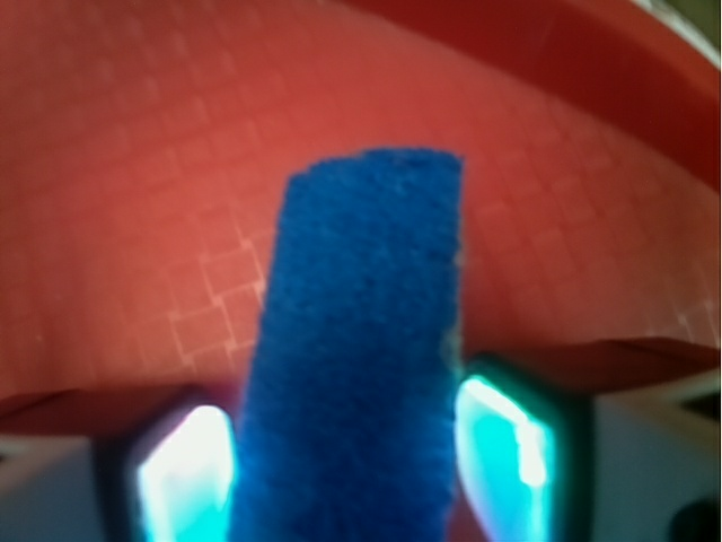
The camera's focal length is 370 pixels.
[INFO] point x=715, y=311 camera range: 7.0cm
